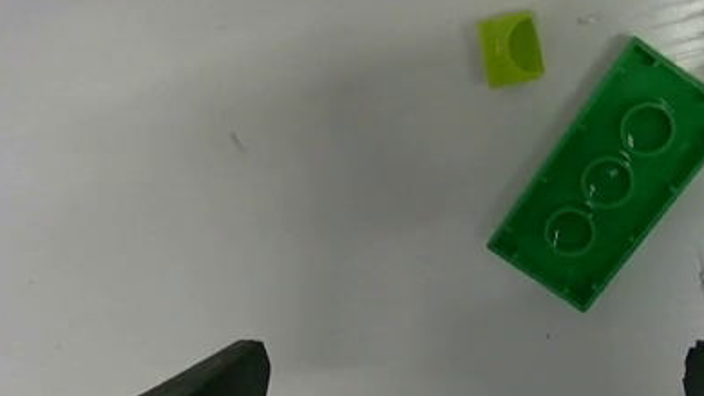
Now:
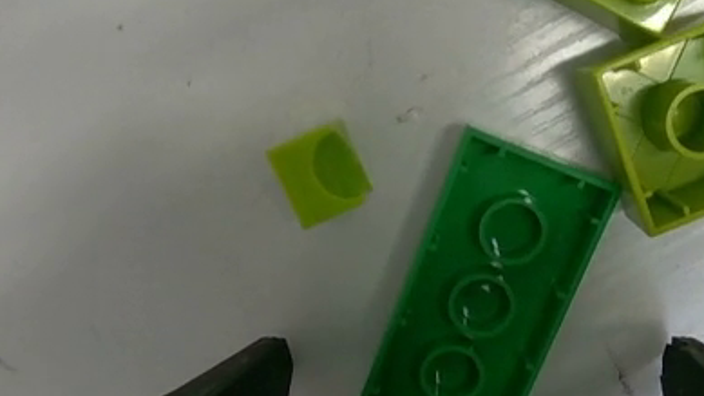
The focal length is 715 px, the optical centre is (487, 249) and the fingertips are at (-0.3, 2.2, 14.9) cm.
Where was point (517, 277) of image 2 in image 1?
[641, 166]
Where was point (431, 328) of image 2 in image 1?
[564, 191]
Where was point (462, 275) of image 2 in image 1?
[599, 155]
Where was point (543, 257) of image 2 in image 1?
[666, 156]
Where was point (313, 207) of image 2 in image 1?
[501, 72]
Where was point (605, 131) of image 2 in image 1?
out of view
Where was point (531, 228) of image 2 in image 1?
[662, 130]
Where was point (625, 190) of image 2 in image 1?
out of view
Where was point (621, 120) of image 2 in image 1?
out of view
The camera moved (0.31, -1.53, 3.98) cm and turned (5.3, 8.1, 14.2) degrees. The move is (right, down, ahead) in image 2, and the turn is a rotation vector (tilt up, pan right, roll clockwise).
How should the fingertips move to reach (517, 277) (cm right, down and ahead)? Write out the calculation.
Match in image 1: (641, 166)
Lens distortion: small
Without the rotation = (641, 166) rotated by (-5.3, -8.1, -14.2) degrees = (522, 211)
Shift in y = 211 - 277 = -66 px
Pixels from centre = 211 - 249 = -38 px
Depth = (focal length * move down - pixels from centre * move ahead) / shift = (715 * (-1.53) - (-38) * 3.98) / (-66) = (-1093.95 - (-151.24)) / (-66) = -942.71 / (-66) = 14.3 cm
Right of the camera = (x - centre x) * depth / focal length = (517 - 487) * 14.3 / 715 = 0.6 cm
Down from the camera = (y - centre y) * depth / focal length = (277 - 249) * 14.3 / 715 = 0.6 cm
From the fingertips = (right, down, depth) - fingertips = (0.6, 0.6, 14.3) - (-0.3, 2.2, 14.9) = (0.9, -1.6, -0.6) cm
Is that point where the fingertips would close? maybe
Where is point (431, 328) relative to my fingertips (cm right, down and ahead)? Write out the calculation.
Match in image 1: (564, 191)
Lens distortion: small
Without the rotation = (564, 191) rotated by (-5.3, -8.1, -14.2) degrees = (455, 252)
Shift in y = 252 - 328 = -76 px
Pixels from centre = 252 - 249 = 3 px
Depth = (focal length * move down - pixels from centre * move ahead) / shift = (715 * (-1.53) - 3 * 3.98) / (-76) = (-1093.95 - 11.94) / (-76) = -1105.89 / (-76) = 14.6 cm
Right of the camera = (x - centre x) * depth / focal length = (431 - 487) * 14.6 / 715 = -1.1 cm
Down from the camera = (y - centre y) * depth / focal length = (328 - 249) * 14.6 / 715 = 1.6 cm
From the fingertips = (right, down, depth) - fingertips = (-1.1, 1.6, 14.6) - (-0.3, 2.2, 14.9) = (-0.8, -0.6, -0.3) cm
Is that point where the fingertips would close? yes
